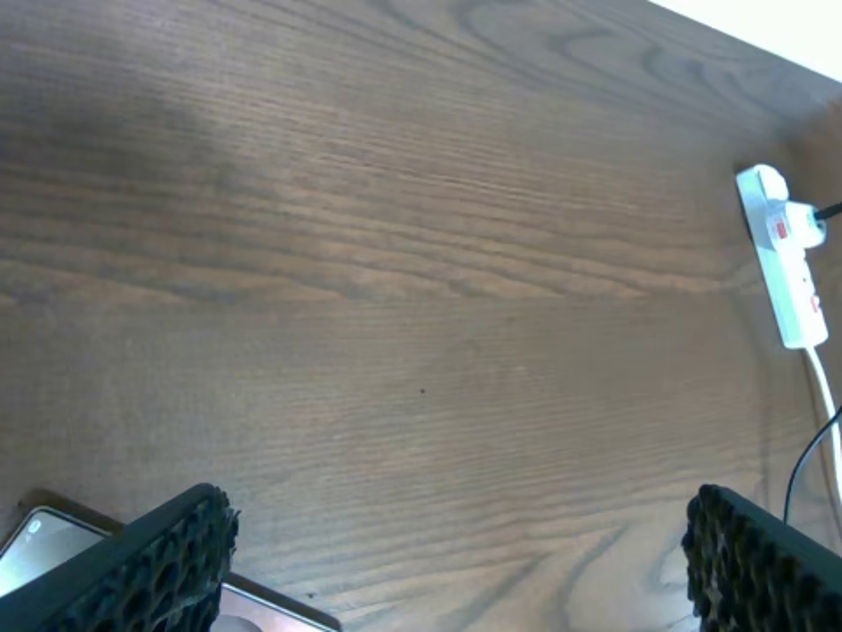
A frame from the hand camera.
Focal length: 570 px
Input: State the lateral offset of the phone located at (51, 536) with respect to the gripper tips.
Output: That's 17.6 centimetres to the left.
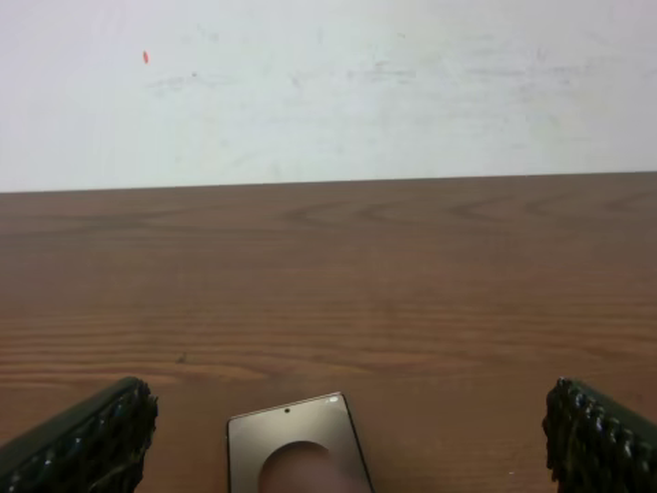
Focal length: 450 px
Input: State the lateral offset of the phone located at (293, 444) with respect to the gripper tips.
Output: That's 3.5 centimetres to the left.
